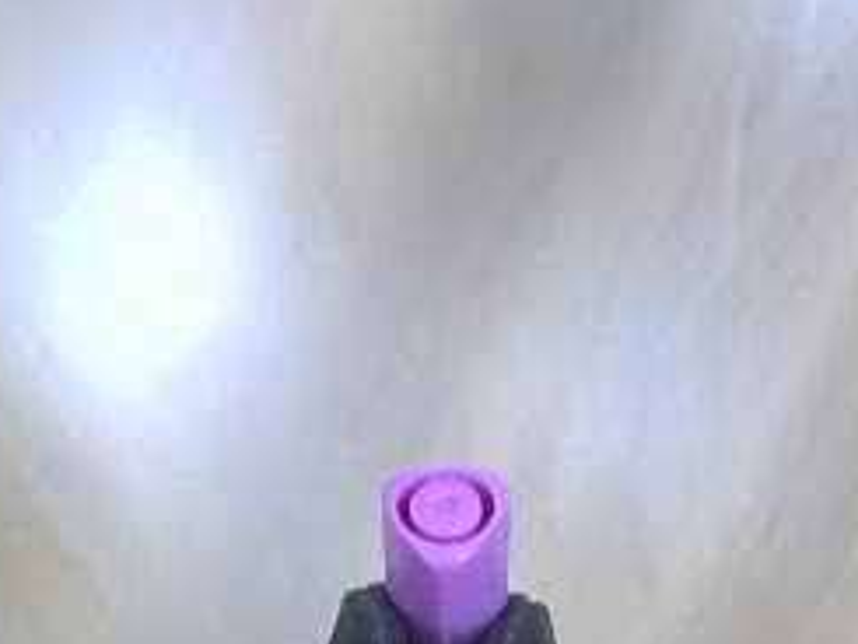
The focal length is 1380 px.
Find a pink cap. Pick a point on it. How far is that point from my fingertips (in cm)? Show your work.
Where the fingertips would meet: pixel (458, 627), depth ≈ 14.9 cm
Pink cap: pixel (450, 516), depth ≈ 12.8 cm
Forward = object depth - fingertip depth = 12.8 - 14.9 = -2.1 cm
Right of the fingertips ≈ 0.0 cm
Down from the fingertips ≈ -1.3 cm
Total distance = √(forward² + right² + down²) = √((-2.1)² + 0.0² + (-1.3)²) = 2.5 cm
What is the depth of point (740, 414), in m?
0.389
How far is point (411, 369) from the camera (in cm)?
37.8
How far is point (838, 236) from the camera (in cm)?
38.0
